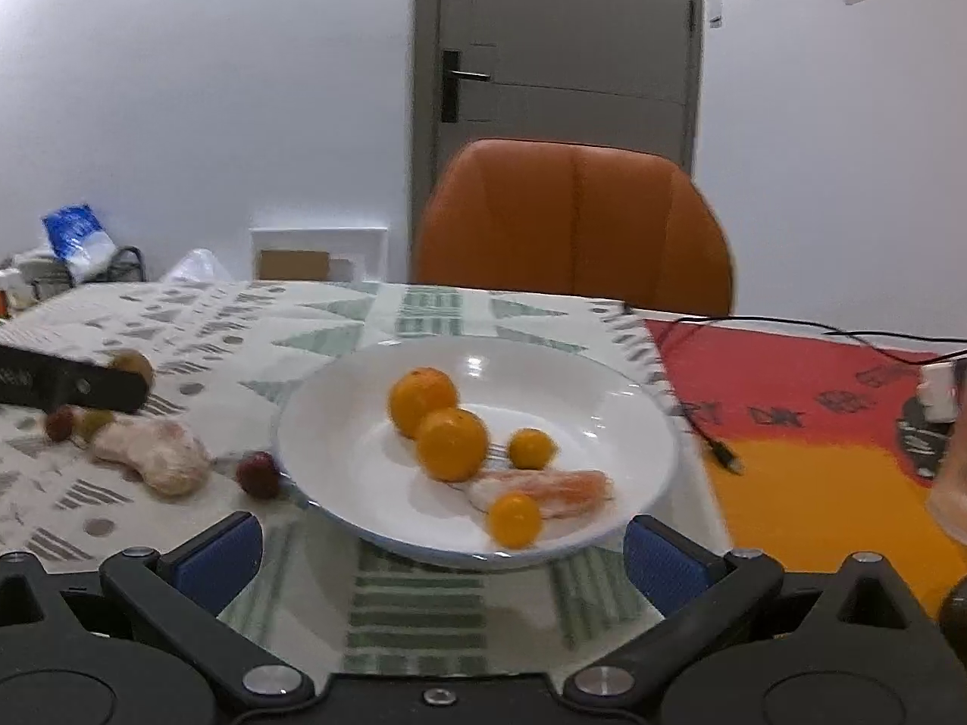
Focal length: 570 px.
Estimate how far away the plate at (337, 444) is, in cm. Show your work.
Actual size ≈ 19.6 cm
Edges: (274, 441), (675, 465)
Size in pixels = √((675 - 274)² + (465 - 441)²) = 402 px
Depth = focal length · actual size / size in pixels = 570 · 19.6 / 402 = 27.8 cm
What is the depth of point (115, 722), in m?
0.043
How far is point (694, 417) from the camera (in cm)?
38.2
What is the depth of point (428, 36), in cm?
150.5
